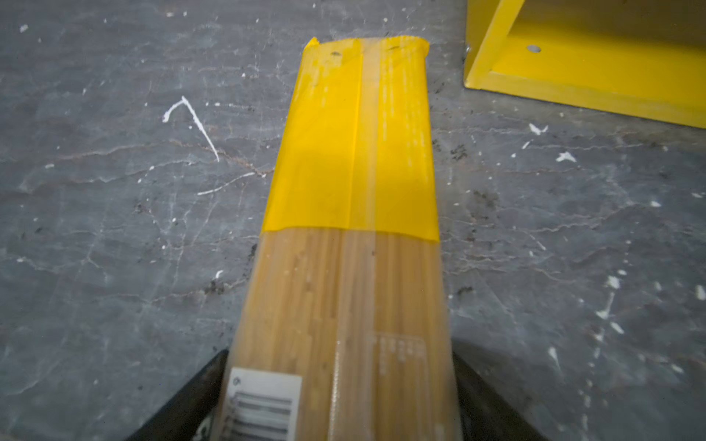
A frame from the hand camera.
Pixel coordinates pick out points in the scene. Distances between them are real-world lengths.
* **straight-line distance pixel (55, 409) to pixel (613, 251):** 24.9 centimetres
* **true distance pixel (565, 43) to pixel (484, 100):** 7.9 centimetres
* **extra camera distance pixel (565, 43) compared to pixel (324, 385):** 11.1 centimetres
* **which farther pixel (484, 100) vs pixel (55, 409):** pixel (484, 100)
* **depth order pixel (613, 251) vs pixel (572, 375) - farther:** pixel (613, 251)
